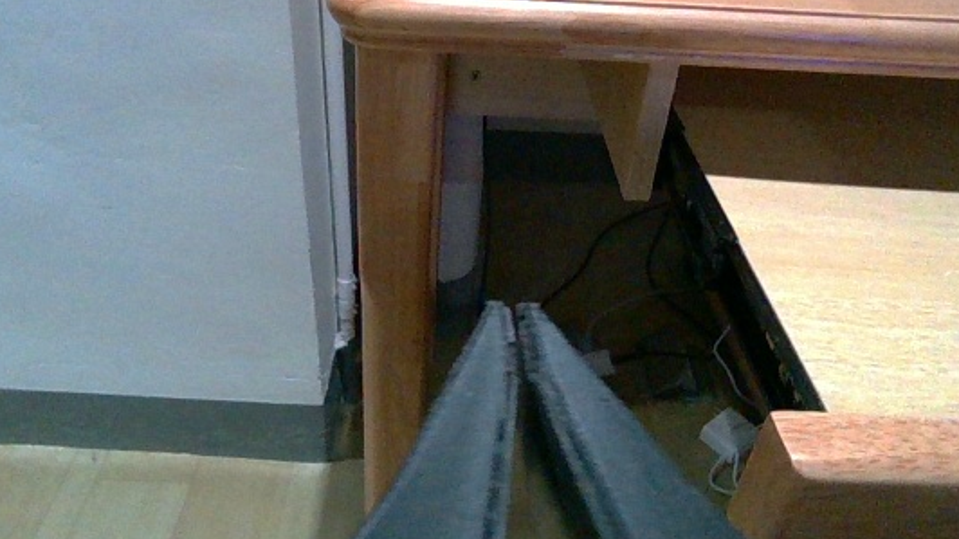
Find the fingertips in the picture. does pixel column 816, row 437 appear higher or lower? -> Lower.
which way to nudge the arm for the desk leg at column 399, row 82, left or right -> Left.
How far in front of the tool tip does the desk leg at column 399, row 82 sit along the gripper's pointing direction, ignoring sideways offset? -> Approximately 22.5 centimeters.
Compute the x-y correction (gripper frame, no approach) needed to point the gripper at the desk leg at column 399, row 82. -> Left by 2.9 centimeters / down by 5.5 centimeters.
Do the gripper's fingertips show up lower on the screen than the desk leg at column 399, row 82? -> Yes.
